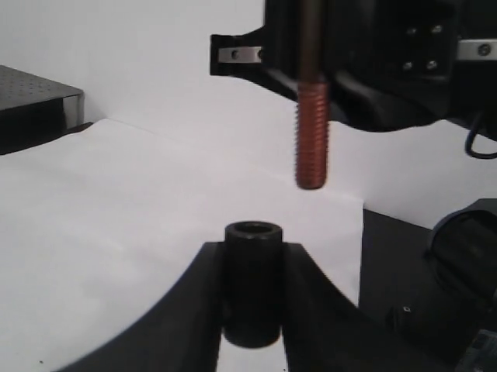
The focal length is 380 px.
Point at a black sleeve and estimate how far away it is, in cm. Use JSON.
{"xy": [252, 294], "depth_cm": 10.5}
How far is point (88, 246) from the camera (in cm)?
47.4
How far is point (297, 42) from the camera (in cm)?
13.1
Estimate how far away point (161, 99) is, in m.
0.74
